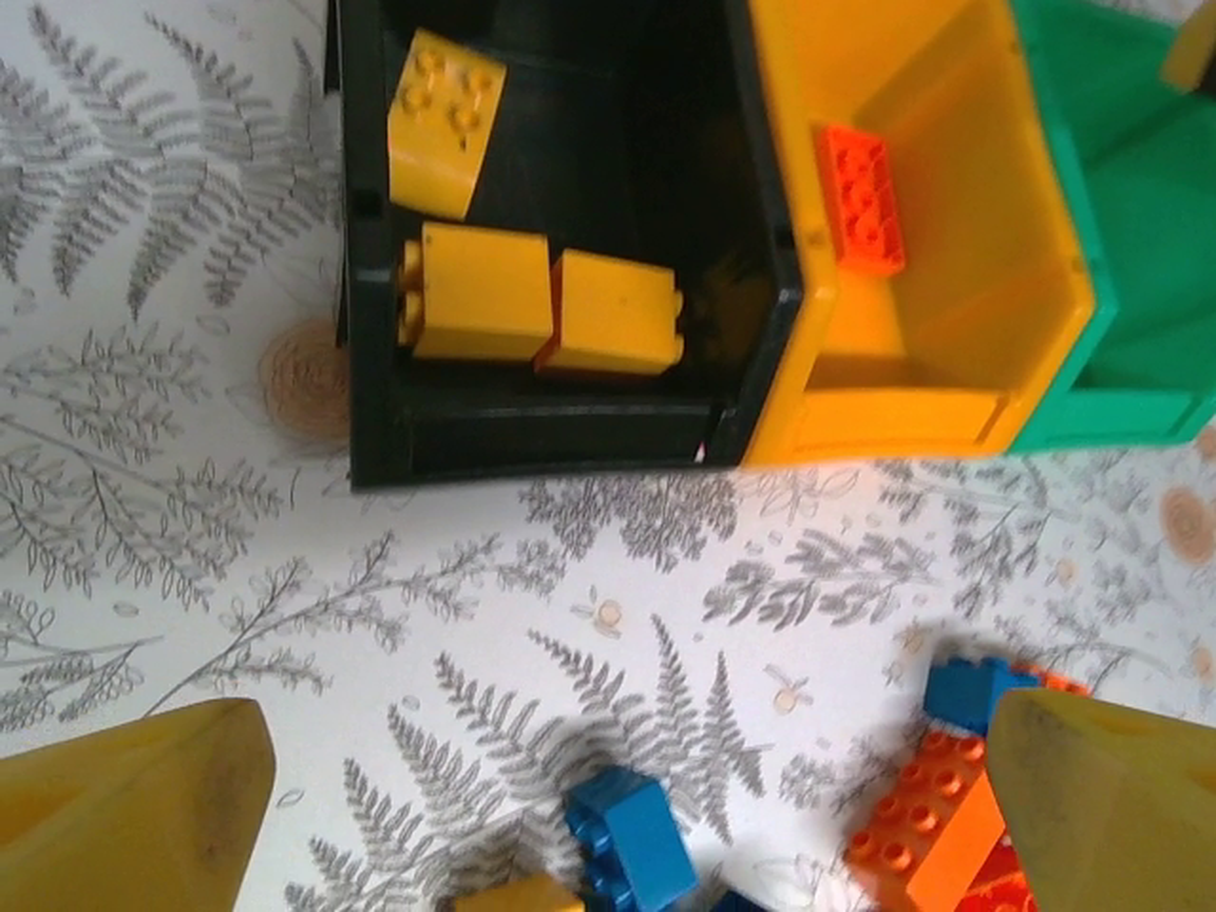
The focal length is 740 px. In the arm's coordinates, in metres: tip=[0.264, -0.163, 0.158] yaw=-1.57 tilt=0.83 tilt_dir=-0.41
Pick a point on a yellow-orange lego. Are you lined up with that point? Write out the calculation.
Yellow-orange lego: pixel (449, 90)
Going straight down, the gripper lands at: (435, 701)
Error right in the image: about -0.012 m
Error up in the image: about 0.192 m
Image right, in the arm's axes = (cos(yaw), sin(yaw)) = (cos(-1.57), sin(-1.57)) = (0.001, -1.000)
Image up, in the arm's axes = (-sin(yaw), cos(yaw)) = (1.000, 0.001)
Move = error right * image right + error up * image up = -0.012 * (0.001, -1.000) + 0.192 * (1.000, 0.001) = (0.192, 0.012) m
Target = tip + move = (0.264, -0.163) + (0.192, 0.012) = (0.456, -0.151) m
Length of the move = sqrt(0.192^2 + 0.012^2) = 0.192 m
Lined up (within 0.02 m)? 0.192 >= 0.02, so no
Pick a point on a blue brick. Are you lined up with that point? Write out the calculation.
Blue brick: pixel (618, 816)
Going straight down, the gripper lands at: (435, 701)
Error right in the image: about 0.046 m
Error up in the image: about -0.030 m
Image right, in the arm's axes = (cos(yaw), sin(yaw)) = (cos(-1.57), sin(-1.57)) = (0.001, -1.000)
Image up, in the arm's axes = (-sin(yaw), cos(yaw)) = (1.000, 0.001)
Move = error right * image right + error up * image up = 0.046 * (0.001, -1.000) + (-0.030) * (1.000, 0.001) = (-0.030, -0.046) m
Target = tip + move = (0.264, -0.163) + (-0.030, -0.046) = (0.234, -0.209) m
Length of the move = sqrt((-0.030)^2 + (-0.046)^2) = 0.055 m
Lined up (within 0.02 m)? 0.055 >= 0.02, so no
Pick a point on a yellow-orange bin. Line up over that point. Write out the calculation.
Yellow-orange bin: pixel (931, 360)
Going straight down, the gripper lands at: (435, 701)
Error right in the image: about 0.192 m
Error up in the image: about 0.131 m
Image right, in the arm's axes = (cos(yaw), sin(yaw)) = (cos(-1.57), sin(-1.57)) = (0.001, -1.000)
Image up, in the arm's axes = (-sin(yaw), cos(yaw)) = (1.000, 0.001)
Move = error right * image right + error up * image up = 0.192 * (0.001, -1.000) + 0.131 * (1.000, 0.001) = (0.131, -0.192) m
Target = tip + move = (0.264, -0.163) + (0.131, -0.192) = (0.395, -0.355) m
Length of the move = sqrt(0.131^2 + (-0.192)^2) = 0.232 m
Lined up to begin with (within 0.02 m)? 0.232 >= 0.02, so no
